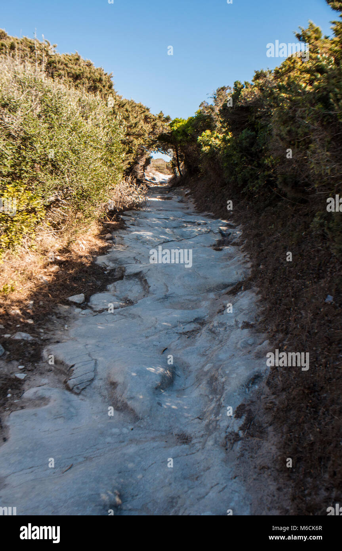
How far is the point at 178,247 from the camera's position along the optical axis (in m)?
12.0

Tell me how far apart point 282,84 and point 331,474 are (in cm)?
867

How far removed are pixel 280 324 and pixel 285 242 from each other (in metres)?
3.22

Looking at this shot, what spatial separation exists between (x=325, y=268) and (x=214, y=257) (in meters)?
4.91

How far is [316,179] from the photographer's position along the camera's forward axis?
19.4ft

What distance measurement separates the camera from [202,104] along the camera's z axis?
81.6 feet

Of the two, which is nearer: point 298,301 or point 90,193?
point 298,301

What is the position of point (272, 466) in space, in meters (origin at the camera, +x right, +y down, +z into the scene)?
(1.32, 2.49, 3.76)

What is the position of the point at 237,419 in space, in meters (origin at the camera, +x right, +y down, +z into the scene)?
(1.03, 2.24, 4.48)

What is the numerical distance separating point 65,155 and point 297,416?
10369mm

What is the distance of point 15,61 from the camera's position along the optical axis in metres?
11.0

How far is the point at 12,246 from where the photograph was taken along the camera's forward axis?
8.69m

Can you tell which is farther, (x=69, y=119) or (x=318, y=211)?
(x=69, y=119)

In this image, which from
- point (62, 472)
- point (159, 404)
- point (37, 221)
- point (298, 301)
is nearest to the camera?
point (62, 472)

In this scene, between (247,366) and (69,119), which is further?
(69,119)

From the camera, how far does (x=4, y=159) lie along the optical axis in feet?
27.7

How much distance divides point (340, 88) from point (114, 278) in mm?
8049

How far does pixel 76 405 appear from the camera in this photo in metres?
5.28

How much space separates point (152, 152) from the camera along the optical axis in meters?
29.2

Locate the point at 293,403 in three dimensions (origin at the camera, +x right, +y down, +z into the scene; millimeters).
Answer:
(1790, 1881, 4219)

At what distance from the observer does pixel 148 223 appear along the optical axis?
1569 cm

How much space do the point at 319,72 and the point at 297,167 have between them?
2213mm
